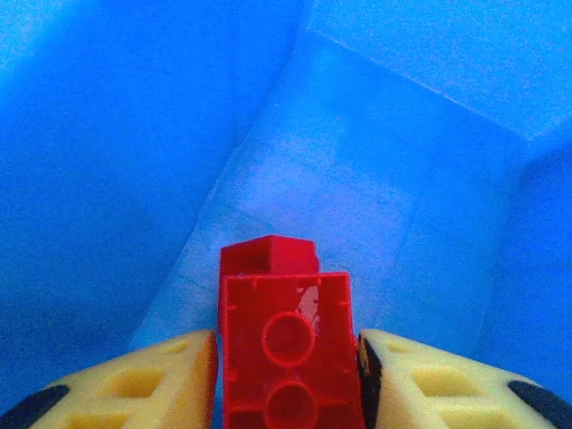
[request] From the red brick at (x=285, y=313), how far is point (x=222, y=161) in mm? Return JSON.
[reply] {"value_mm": 76}
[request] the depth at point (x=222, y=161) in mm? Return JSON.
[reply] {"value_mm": 139}
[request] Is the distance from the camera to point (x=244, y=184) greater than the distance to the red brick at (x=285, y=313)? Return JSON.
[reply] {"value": true}
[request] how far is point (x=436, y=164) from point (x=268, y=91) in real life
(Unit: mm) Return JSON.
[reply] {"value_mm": 85}
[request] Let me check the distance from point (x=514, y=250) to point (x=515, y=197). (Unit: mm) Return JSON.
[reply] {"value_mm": 28}
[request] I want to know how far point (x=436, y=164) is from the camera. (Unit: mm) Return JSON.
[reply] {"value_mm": 164}
